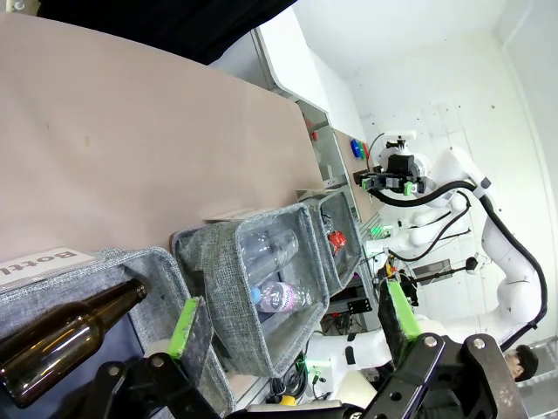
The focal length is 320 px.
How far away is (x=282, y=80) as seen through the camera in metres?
1.020

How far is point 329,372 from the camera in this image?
33.84 inches

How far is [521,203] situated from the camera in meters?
2.667

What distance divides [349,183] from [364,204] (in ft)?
0.923

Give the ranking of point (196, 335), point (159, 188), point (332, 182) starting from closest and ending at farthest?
point (196, 335) < point (159, 188) < point (332, 182)

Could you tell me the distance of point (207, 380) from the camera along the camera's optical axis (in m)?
0.340

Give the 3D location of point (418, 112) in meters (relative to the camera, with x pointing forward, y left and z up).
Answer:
(3.085, -1.508, 1.106)

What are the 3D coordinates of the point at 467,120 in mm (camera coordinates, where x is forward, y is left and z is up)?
(2842, -1991, 998)

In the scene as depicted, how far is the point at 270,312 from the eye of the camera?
570 mm

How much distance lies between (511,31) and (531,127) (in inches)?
40.34

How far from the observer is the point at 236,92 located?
2.286 feet

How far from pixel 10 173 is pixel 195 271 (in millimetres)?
254

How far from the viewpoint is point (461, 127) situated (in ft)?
9.484

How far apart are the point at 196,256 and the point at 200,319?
272 millimetres

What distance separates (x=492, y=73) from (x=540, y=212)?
1.564 m

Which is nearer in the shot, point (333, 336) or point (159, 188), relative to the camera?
point (159, 188)

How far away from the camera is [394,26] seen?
2347 millimetres

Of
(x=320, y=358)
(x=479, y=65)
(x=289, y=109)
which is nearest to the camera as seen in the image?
(x=320, y=358)

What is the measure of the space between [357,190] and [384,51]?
1.883 meters

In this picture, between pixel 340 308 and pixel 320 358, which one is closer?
pixel 320 358

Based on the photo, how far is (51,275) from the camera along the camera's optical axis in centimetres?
19.5

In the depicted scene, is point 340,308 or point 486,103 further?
point 486,103

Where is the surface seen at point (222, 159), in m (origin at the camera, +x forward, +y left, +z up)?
(0.583, 0.107, 0.103)
